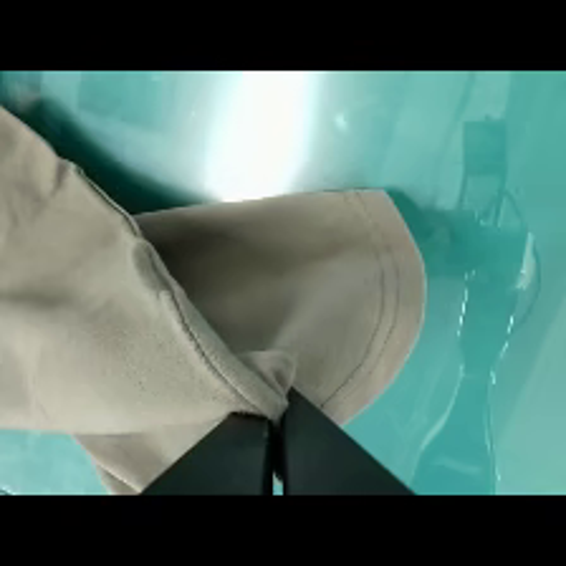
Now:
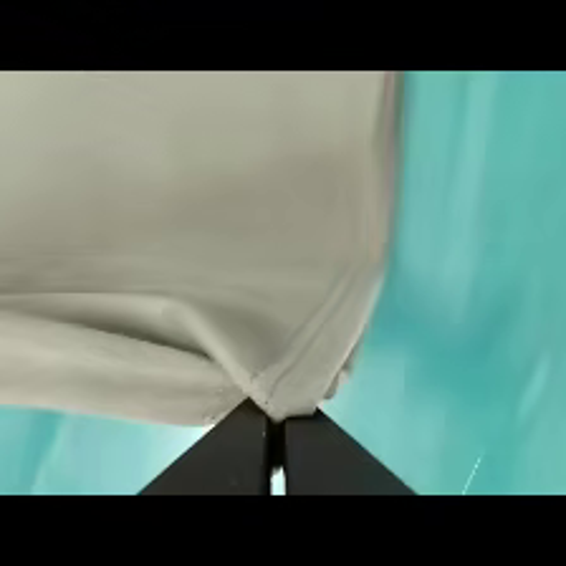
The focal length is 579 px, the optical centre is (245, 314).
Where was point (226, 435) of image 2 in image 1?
on the gripper
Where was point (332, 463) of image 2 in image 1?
on the gripper
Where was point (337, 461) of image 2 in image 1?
on the gripper
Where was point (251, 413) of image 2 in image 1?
on the gripper
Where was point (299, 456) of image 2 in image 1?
on the gripper
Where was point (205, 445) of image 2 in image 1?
on the gripper
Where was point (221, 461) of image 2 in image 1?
on the gripper
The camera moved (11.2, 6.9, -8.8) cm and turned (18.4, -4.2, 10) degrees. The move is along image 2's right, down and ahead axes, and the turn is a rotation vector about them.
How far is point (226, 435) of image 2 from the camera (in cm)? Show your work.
Same point in image 1: it moves with the camera, so can't triangulate
Depth by eye ~ 13.0 cm
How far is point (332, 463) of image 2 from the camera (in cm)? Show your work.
Same point in image 1: it moves with the camera, so can't triangulate
Depth by eye ~ 11.6 cm
